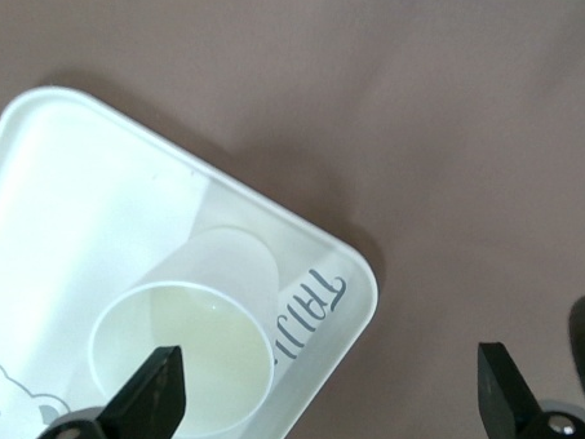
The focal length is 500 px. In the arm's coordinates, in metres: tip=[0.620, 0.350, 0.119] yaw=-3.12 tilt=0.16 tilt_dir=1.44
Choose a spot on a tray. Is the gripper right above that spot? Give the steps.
Tray: at (80, 199)
Going straight down, the gripper lands at: (347, 218)
Error right in the picture ≈ -0.146 m
Error up in the picture ≈ 0.013 m
Picture right, in the arm's axes = (cos(yaw), sin(yaw)) = (cos(-3.12), sin(-3.12)) = (-1.000, -0.022)
Picture up, in the arm's axes = (-sin(yaw), cos(yaw)) = (0.022, -1.000)
Move = error right * picture right + error up * picture up = -0.146 * (-1.000, -0.022) + 0.013 * (0.022, -1.000) = (0.146, -0.010) m
New position = tip + move = (0.620, 0.350) + (0.146, -0.010) = (0.766, 0.340) m
Distance to move = sqrt(0.146^2 + (-0.010)^2) = 0.146 m
Lined up (within 0.02 m)? 0.146 >= 0.02, so no
